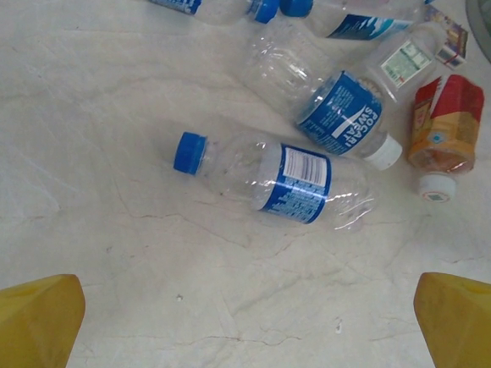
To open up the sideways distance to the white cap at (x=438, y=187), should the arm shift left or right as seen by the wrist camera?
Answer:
Left.
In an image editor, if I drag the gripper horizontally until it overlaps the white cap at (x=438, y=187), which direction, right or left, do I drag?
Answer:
Right.
